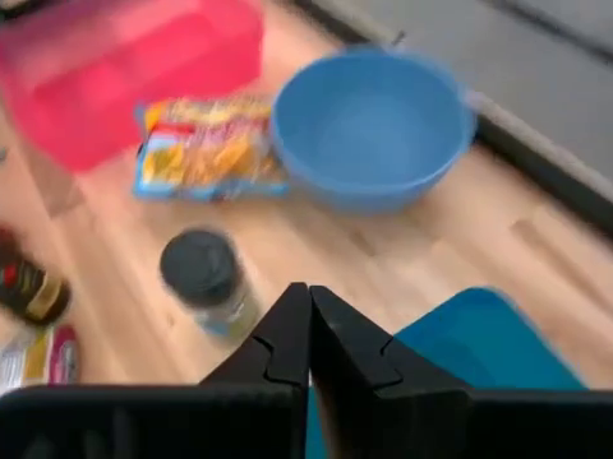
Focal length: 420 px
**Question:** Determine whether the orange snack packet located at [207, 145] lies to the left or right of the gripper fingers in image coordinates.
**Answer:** Left

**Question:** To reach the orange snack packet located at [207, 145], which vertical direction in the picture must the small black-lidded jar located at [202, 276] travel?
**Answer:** Up

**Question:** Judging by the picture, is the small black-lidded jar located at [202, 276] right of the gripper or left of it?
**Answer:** Left

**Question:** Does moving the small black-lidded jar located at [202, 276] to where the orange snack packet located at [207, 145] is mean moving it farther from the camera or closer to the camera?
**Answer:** Farther

